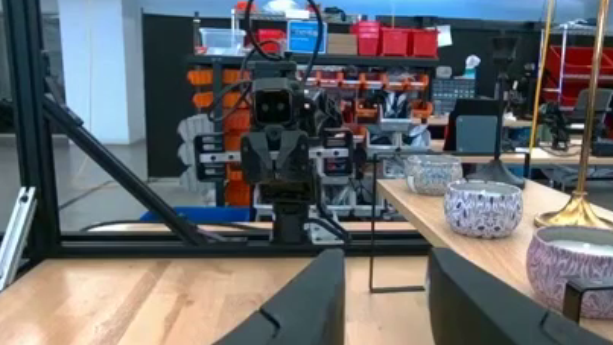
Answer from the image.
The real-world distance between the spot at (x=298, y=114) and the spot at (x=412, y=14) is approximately 466.2 centimeters.
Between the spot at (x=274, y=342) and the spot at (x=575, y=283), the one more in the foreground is the spot at (x=274, y=342).
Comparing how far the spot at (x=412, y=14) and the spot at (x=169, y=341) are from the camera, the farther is the spot at (x=412, y=14).
